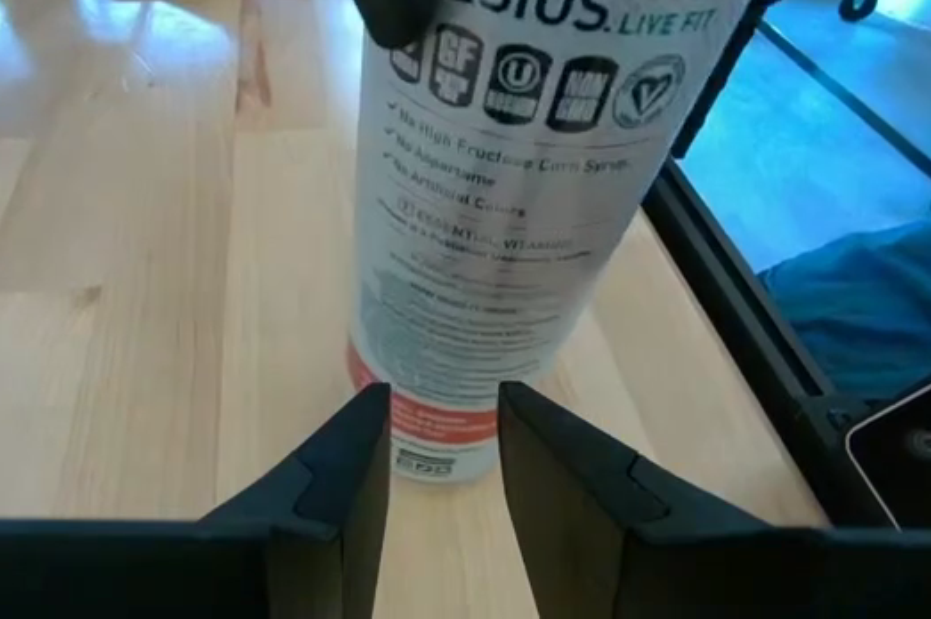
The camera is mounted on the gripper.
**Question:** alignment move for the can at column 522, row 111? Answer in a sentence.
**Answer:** You point straight at the can after moving 0.009 m right and 0.053 m up.

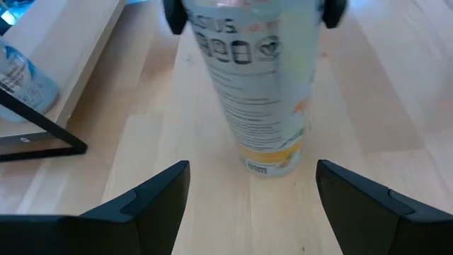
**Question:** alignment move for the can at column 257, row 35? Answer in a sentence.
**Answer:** You point straight at the can at column 257, row 35 after moving 0.001 m right and 0.059 m up.

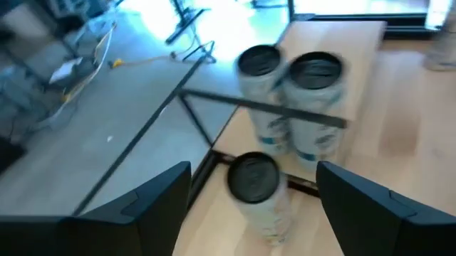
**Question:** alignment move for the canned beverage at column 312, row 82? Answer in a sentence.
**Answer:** You point straight at the canned beverage at column 312, row 82 after moving 0.064 m right and 0.025 m up.

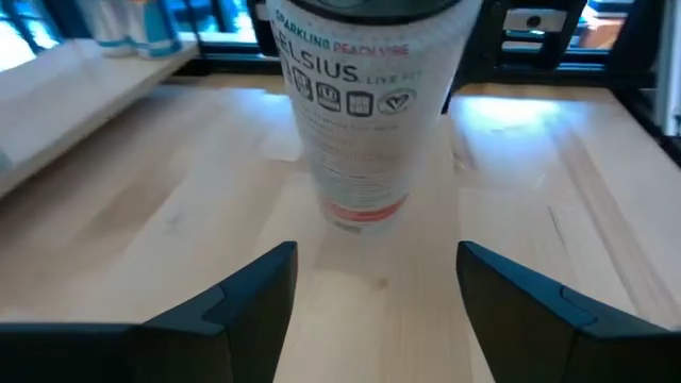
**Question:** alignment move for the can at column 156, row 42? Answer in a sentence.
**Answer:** You point straight at the can at column 156, row 42 after moving 0.225 m left and 0.087 m up.

